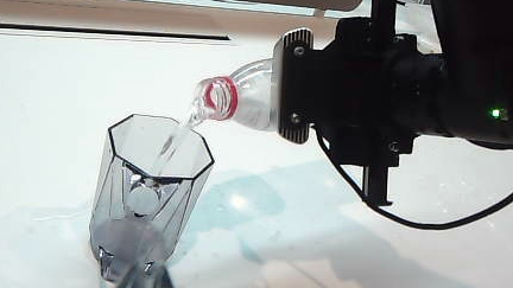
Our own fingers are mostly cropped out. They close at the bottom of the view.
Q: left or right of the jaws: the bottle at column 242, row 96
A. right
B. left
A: A
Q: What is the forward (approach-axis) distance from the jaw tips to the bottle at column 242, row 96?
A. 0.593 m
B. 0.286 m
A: B
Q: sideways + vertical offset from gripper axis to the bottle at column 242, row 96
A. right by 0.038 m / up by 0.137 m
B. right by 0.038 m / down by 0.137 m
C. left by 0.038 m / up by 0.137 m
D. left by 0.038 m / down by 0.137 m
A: B
